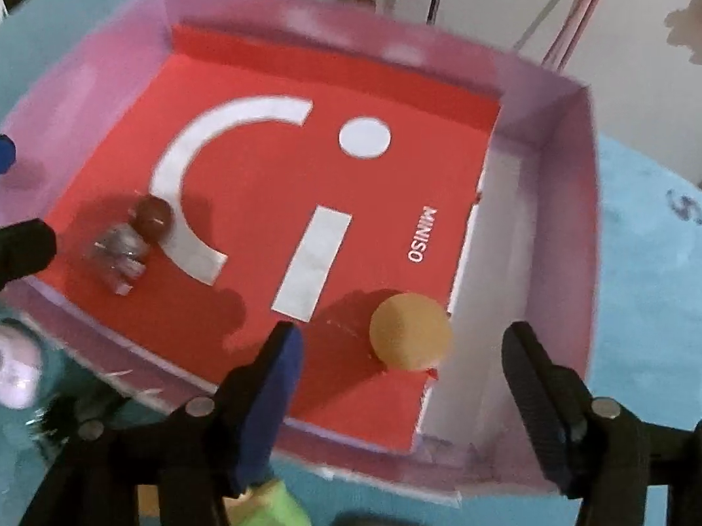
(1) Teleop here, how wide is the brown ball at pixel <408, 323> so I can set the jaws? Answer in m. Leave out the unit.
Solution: 0.037
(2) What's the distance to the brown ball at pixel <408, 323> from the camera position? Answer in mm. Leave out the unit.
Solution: 180
